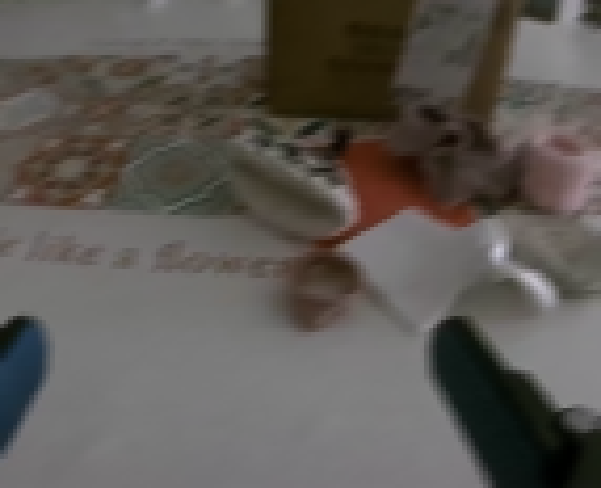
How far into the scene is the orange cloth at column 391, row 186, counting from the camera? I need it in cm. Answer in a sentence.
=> The camera is 37.5 centimeters from the orange cloth at column 391, row 186.
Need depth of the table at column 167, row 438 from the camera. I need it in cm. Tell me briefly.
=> Somewhere near 22.6 centimeters.
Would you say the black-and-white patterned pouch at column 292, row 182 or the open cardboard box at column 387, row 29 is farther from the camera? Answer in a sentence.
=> The open cardboard box is more distant.
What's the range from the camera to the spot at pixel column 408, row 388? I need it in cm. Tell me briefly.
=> About 26.1 centimeters from the camera.
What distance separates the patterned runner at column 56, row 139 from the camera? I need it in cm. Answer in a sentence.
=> I'd estimate 39.9 centimeters.
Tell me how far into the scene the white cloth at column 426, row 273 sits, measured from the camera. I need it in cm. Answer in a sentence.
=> The white cloth at column 426, row 273 sits about 31.5 centimeters away.
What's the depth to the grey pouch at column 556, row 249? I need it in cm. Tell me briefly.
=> Somewhere near 32.8 centimeters.
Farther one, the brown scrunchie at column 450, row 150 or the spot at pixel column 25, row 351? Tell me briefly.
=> the brown scrunchie at column 450, row 150
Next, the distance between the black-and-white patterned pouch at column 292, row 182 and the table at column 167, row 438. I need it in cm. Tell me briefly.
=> Around 17.4 centimeters.
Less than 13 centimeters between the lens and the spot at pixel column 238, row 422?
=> no
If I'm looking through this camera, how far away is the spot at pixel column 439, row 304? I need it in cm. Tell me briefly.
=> Maybe 30.2 centimeters.
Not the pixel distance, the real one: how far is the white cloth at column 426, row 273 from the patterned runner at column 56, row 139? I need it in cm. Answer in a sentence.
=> My estimate is 33.9 centimeters.
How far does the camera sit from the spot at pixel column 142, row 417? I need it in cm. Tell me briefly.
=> Close to 23.2 centimeters.
